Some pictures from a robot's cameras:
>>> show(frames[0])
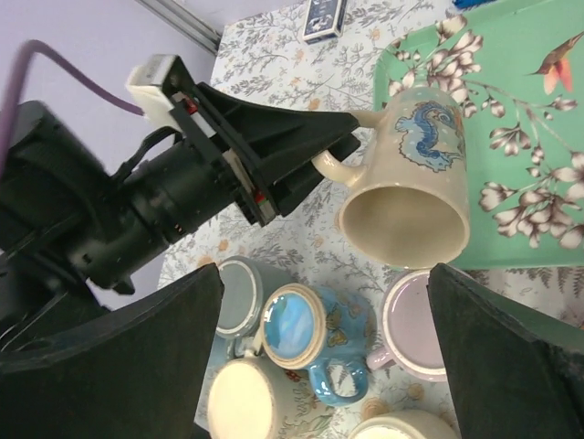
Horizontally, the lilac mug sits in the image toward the right.
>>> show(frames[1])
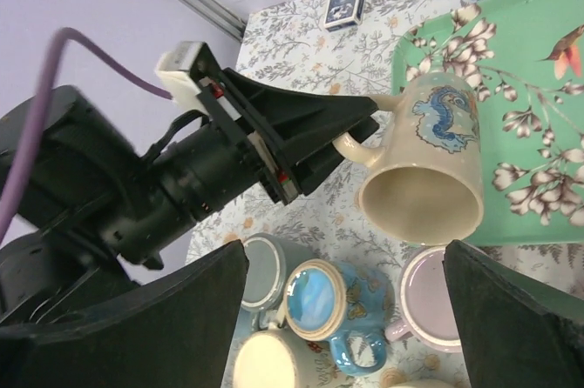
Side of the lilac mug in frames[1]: right.
